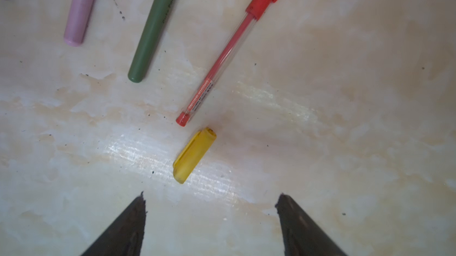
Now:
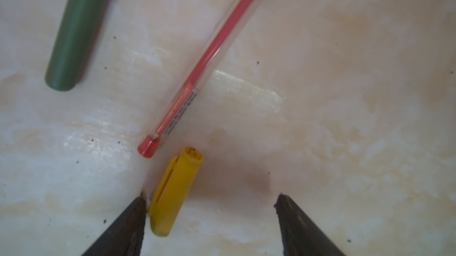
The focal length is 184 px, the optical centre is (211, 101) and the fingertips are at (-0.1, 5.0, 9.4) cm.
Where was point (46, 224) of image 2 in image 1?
[118, 170]
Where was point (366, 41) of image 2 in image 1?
[340, 46]
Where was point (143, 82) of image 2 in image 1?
[180, 78]
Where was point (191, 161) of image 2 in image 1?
[209, 135]
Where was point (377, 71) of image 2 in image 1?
[352, 68]
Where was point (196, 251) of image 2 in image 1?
[212, 205]
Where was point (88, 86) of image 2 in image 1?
[149, 81]
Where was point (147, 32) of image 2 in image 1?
[183, 47]
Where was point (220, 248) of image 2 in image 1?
[232, 205]
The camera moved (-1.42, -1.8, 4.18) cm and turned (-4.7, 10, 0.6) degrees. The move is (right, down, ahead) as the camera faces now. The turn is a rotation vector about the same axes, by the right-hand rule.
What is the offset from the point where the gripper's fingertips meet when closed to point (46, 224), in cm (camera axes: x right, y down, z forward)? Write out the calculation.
Same point in image 1: (118, 170)
Lens distortion: small
With the camera's turn undone = (118, 170) rotated by (4.7, -10, -0.6) degrees = (78, 161)
Shift in y = 161 − 224 = -63 px
Pixels from centre = 161 − 101 = 60 px
Depth = (focal length × move down − pixels from centre × move ahead) / shift = (184 × (-1.8) − 60 × 4.18) / (-63) = (-331.2 − 250.8) / (-63) = -582 / (-63) = 9.2 cm
Right of the camera ≈ -8.3 cm
Down from the camera ≈ 5.8 cm
Offset = (right, down, depth) − fingertips = (-8.3, 5.8, 9.2) − (-0.1, 5.0, 9.4) = (-8.2, 0.8, -0.2) cm
Between the fingers? no
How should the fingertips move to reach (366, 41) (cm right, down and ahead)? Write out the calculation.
Same point in image 1: (340, 46)
Lens distortion: small
With the camera's turn undone = (340, 46) rotated by (4.7, -10, -0.6) degrees = (299, 34)
Shift in x = 299 − 366 = -67 px
Pixels from centre = 299 − 211 = 88 px
Depth = (focal length × move right − pixels from centre × move ahead) / shift = (184 × (-1.42) − 88 × 4.18) / (-67) = (-261.28 − 367.84) / (-67) = -629.12 / (-67) = 9.4 cm
Right of the camera ≈ 7.9 cm
Down from the camera ≈ -2.8 cm
Offset = (right, down, depth) − fingertips = (7.9, -2.8, 9.4) − (-0.1, 5.0, 9.4) = (8.0, -7.8, 0.0) cm
Between the fingers? no
